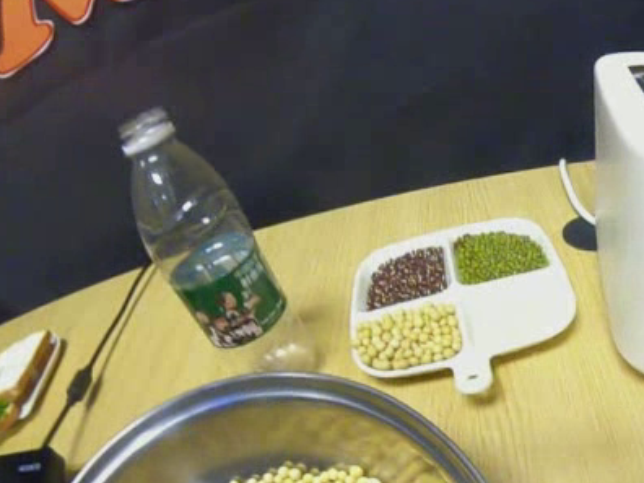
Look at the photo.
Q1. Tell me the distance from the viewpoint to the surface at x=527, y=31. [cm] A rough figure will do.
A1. 51 centimetres

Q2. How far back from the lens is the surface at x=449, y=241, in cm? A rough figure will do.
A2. 42 centimetres

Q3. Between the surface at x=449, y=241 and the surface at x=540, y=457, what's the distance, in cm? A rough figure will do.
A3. 23 centimetres

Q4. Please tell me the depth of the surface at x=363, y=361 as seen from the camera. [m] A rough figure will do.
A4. 0.33 metres

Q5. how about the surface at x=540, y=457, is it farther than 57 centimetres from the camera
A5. no

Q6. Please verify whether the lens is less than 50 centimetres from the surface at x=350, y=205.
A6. no

